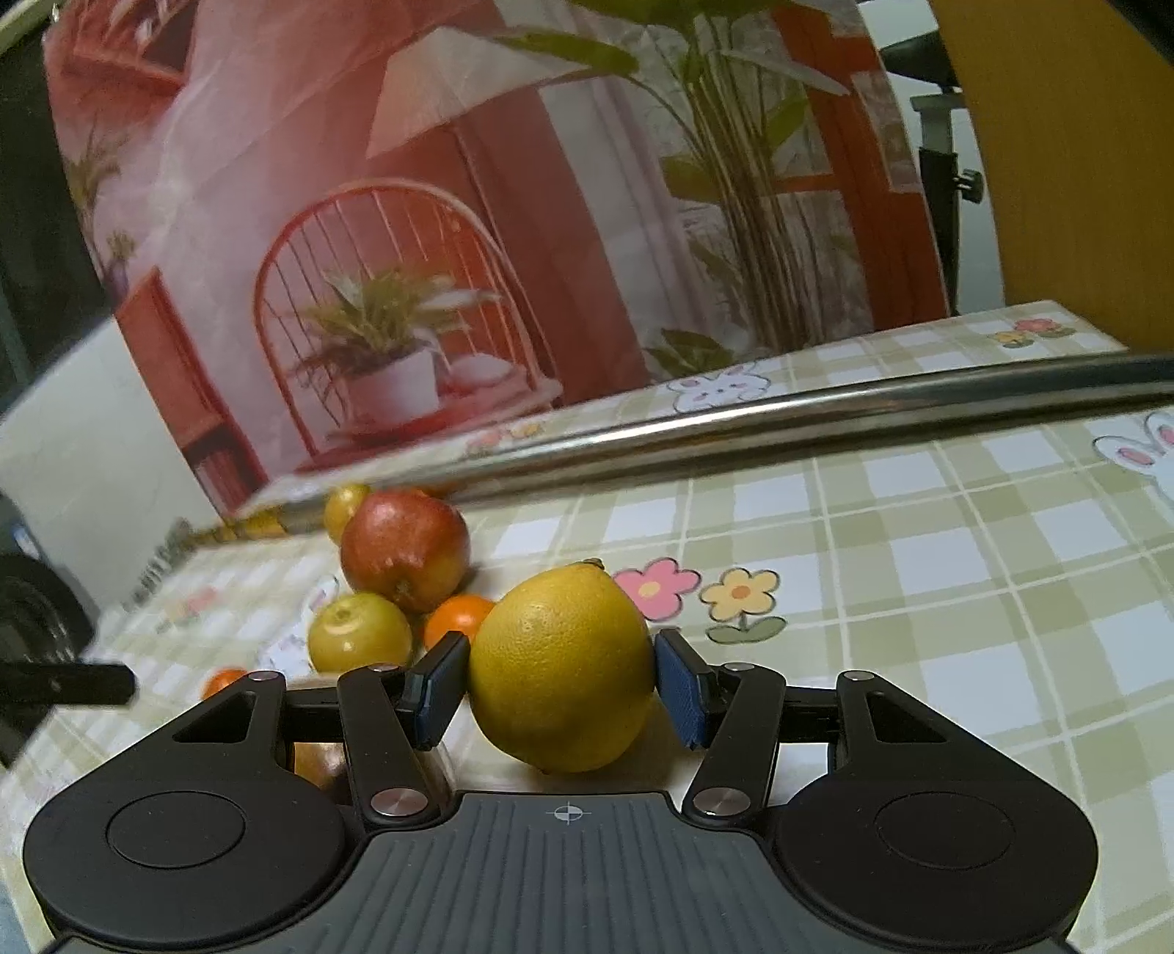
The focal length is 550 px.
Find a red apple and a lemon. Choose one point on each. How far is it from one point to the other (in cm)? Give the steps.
Red apple: at (405, 544), depth ≈ 24.7 cm
Lemon: at (560, 664), depth ≈ 12.1 cm
Difference across the image ≈ 7.4 cm
Depth difference = 24.7 - 12.1 = 12.6 cm
Straight-line distance = √(difference across the image² + depth difference²) = √(7.4² + 12.6²) = 14.6 cm
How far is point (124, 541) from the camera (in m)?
1.163
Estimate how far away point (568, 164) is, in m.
0.523
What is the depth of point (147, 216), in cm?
60.8
